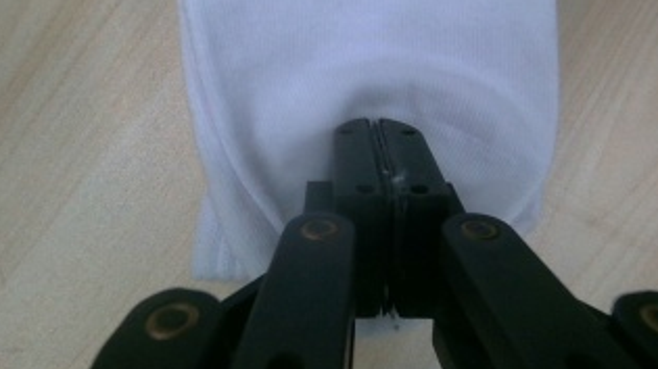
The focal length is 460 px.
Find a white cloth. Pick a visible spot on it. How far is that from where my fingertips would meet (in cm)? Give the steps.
Where the fingertips would meet: pixel (368, 159), depth ≈ 11.4 cm
White cloth: pixel (358, 13), depth ≈ 11.0 cm
Ahead = object depth - fingertip depth = 11.0 - 11.4 = -0.4 cm
Right of the fingertips ≈ -0.3 cm
Down from the fingertips ≈ -3.6 cm
Distance = √(ahead² + right² + down²) = √((-0.4)² + (-0.3)² + (-3.6)²) = 3.6 cm
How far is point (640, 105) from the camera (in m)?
0.13
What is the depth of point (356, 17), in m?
0.11
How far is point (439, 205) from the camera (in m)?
0.07
